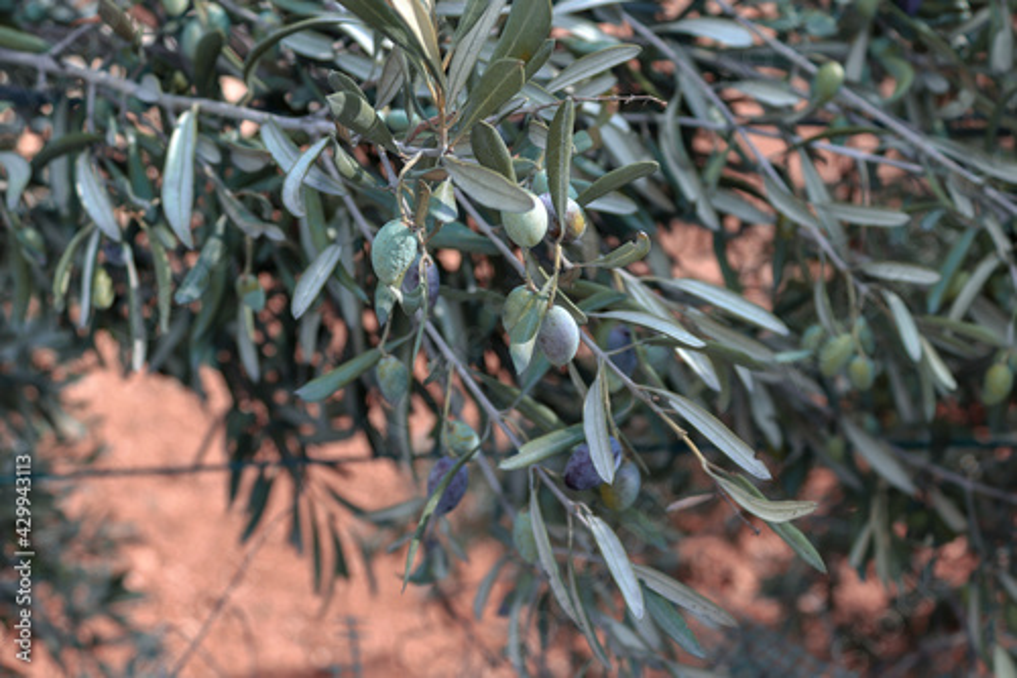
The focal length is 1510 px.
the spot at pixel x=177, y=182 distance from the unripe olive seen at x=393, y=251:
7 in
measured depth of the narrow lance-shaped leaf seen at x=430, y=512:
21 in
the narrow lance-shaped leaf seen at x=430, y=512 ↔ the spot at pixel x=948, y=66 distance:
16 in
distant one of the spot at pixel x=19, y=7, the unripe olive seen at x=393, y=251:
The spot at pixel x=19, y=7
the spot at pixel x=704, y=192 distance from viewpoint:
28 in
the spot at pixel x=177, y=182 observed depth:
24 in
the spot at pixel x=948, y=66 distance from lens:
31 in
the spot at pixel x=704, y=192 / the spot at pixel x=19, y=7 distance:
14 in
